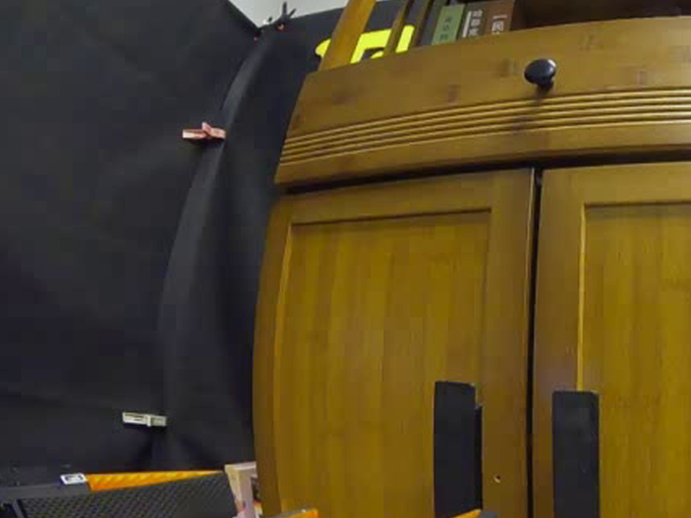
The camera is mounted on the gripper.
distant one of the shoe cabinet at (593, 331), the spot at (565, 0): spot at (565, 0)
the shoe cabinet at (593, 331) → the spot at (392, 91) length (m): 0.311
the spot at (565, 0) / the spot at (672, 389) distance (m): 0.815
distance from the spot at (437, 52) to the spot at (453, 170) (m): 0.146
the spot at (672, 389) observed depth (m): 0.267
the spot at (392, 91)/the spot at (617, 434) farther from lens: spot at (392, 91)
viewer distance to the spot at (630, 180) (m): 0.317
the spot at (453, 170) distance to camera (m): 0.417
